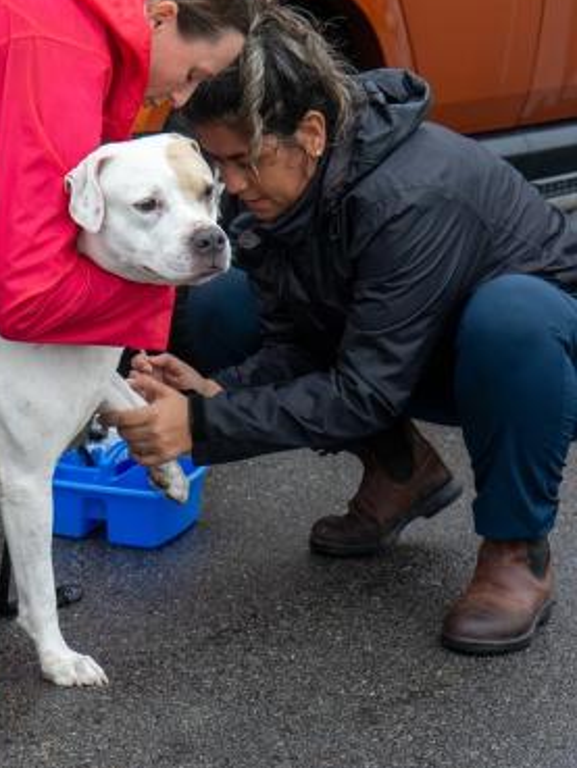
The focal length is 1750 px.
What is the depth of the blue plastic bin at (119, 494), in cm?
363.9
